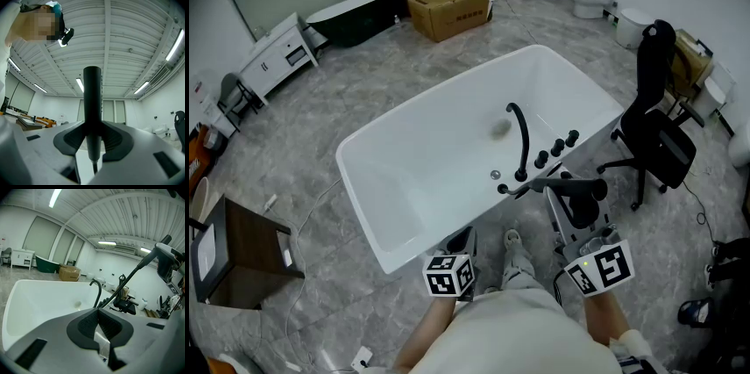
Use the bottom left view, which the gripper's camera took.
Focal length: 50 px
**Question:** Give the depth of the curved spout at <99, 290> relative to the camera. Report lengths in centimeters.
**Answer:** About 46.4cm from the camera.

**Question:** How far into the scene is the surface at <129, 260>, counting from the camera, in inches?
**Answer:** Maybe 120.2in.

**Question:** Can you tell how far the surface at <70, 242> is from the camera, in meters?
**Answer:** It's about 3.020m away.

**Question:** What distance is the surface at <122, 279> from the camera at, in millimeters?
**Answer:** 1157mm, roughly.

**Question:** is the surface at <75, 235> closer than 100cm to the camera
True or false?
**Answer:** false

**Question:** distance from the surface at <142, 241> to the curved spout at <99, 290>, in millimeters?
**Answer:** The distance is about 2707mm.

